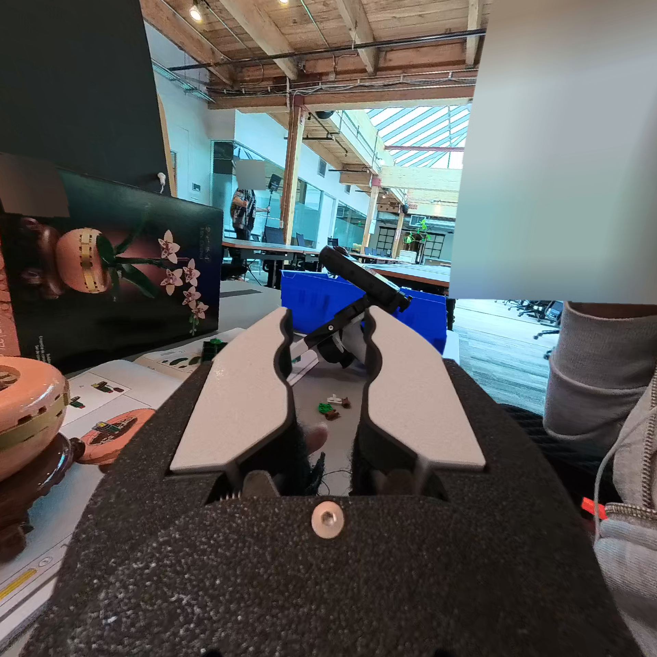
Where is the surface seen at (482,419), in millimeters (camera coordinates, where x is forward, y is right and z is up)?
(72, 40, -24)

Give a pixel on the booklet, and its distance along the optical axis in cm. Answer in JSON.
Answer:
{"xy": [117, 384], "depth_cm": 26.0}

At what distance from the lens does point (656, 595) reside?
0.403ft

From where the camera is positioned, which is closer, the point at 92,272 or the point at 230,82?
the point at 92,272

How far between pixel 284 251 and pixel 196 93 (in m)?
3.75

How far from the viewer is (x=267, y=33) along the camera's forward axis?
3548mm

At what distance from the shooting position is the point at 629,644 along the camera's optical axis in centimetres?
4.0

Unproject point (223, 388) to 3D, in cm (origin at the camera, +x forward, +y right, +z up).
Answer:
(8.3, -3.2, -1.8)

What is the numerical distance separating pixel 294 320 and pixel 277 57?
457.4 cm

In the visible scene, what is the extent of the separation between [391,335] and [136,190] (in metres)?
0.33

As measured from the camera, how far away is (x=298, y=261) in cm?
388.3

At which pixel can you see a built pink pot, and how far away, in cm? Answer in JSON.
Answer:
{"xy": [24, 409], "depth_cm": 12.6}

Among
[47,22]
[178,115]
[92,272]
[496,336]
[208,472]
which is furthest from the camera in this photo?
[178,115]

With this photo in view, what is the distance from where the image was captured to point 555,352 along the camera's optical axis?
279mm

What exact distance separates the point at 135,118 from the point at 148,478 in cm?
53.7

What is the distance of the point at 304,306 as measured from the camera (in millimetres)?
483

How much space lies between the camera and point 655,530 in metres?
0.14

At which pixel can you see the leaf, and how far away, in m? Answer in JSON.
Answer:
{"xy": [216, 341], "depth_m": 0.373}

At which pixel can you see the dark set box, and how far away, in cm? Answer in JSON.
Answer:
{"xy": [117, 270], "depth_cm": 29.5}

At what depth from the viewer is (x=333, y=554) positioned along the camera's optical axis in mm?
45

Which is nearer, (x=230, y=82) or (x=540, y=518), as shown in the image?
(x=540, y=518)
